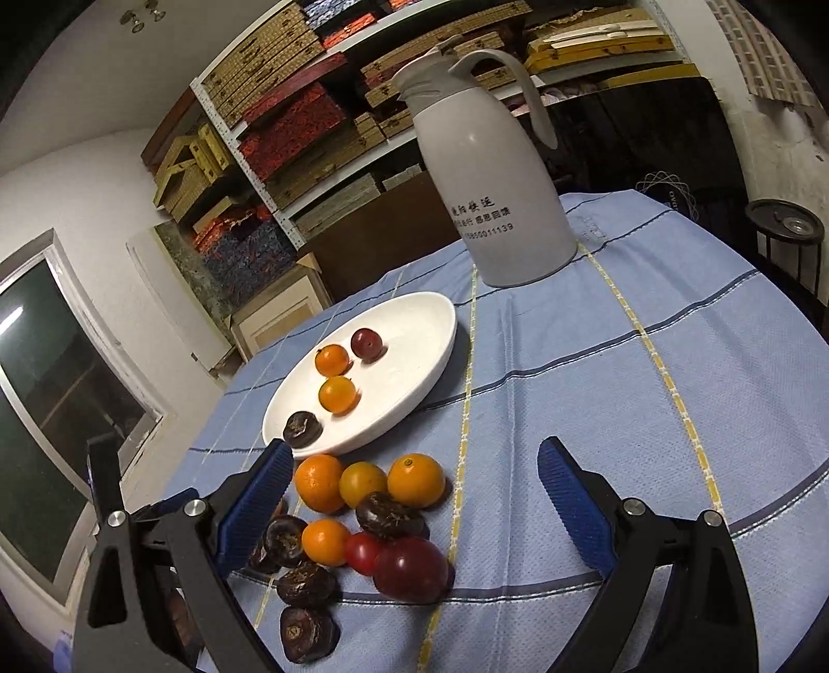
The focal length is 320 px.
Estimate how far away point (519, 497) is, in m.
0.167
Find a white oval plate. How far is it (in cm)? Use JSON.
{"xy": [415, 325], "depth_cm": 38.9}
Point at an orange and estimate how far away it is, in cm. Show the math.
Position in the image: (415, 475)
Edges: (387, 480), (445, 480)
Size in the image = 445 - 387 = 58 px
Real size ~ 3.6 cm
Depth = focal length * real size / size in the image = 320 * 3.6 / 58 = 19.9 cm
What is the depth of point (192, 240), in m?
1.364
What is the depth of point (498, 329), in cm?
31.4
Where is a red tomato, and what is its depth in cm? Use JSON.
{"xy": [363, 547], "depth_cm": 16.4}
